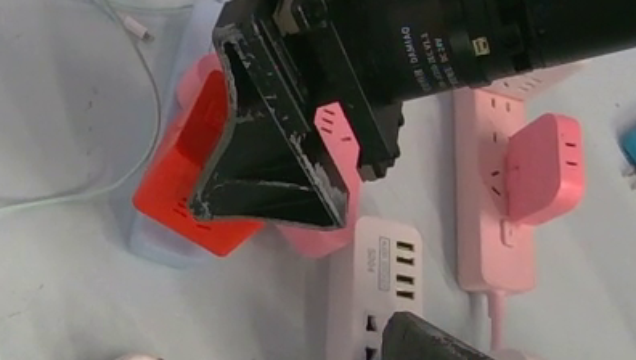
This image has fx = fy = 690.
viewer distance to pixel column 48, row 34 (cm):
42.0
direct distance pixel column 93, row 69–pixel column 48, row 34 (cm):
3.6
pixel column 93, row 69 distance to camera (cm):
42.6
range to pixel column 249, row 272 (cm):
42.7
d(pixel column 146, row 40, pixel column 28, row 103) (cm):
9.3
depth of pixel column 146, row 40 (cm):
45.1
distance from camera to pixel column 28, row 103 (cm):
39.7
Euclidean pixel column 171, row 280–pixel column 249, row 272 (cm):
5.2
